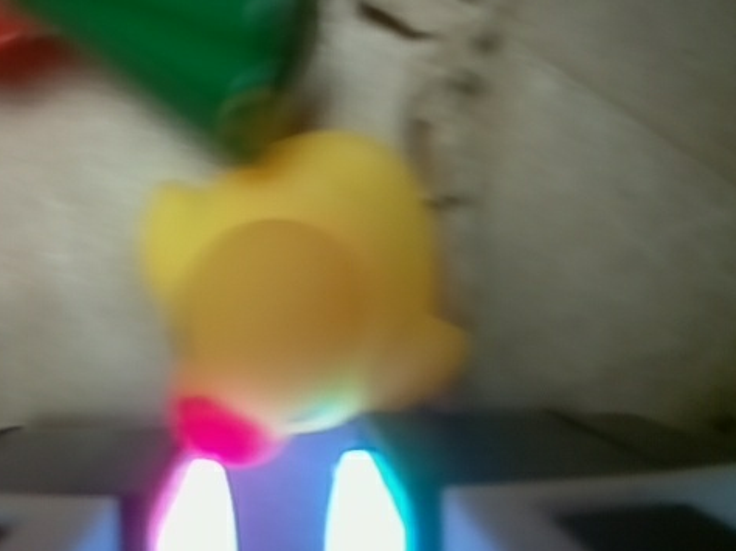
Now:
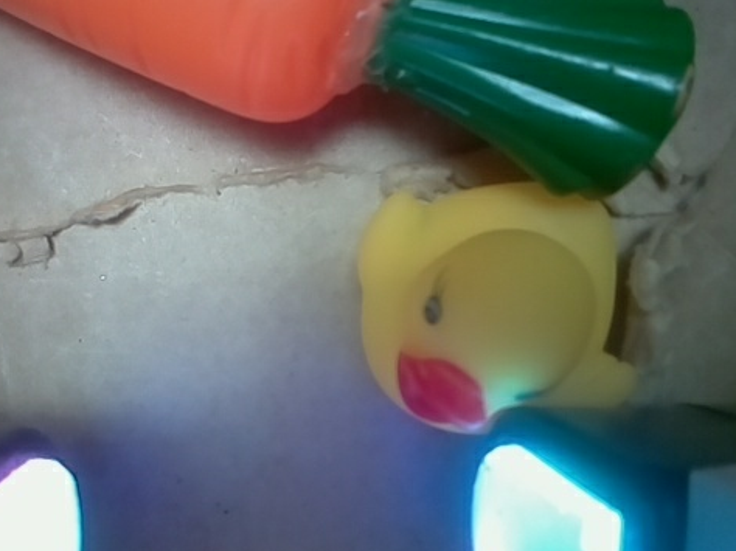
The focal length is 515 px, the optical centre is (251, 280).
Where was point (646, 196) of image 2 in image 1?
[444, 9]
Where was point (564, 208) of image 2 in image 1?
moved
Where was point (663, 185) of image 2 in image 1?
out of view
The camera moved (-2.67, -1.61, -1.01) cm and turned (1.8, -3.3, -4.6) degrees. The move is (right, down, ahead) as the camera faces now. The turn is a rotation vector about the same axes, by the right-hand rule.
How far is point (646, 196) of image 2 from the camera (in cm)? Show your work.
Match in image 1: (444, 9)
Lens distortion: too large to triangulate
Depth by eye ≈ 6.8 cm
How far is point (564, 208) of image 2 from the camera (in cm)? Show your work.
Match in image 1: it moved, so can't triangulate
Depth by eye ≈ 6.2 cm
